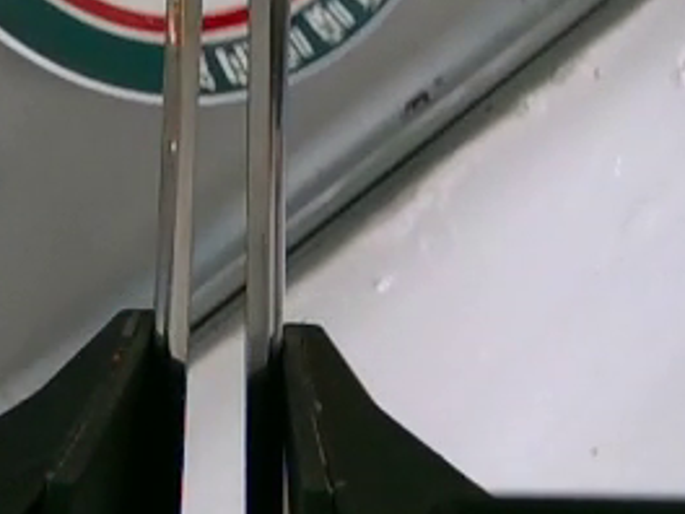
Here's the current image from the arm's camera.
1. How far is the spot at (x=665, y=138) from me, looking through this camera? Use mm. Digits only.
463
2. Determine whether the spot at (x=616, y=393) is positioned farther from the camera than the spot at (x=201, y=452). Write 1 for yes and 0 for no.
1
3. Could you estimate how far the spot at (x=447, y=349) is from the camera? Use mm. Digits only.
426
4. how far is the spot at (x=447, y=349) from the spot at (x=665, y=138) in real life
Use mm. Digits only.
140
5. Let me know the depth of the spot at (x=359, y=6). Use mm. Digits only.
342
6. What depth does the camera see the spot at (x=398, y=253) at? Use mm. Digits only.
400
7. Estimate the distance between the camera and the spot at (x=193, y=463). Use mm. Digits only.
374
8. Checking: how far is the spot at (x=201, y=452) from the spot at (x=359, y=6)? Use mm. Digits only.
169
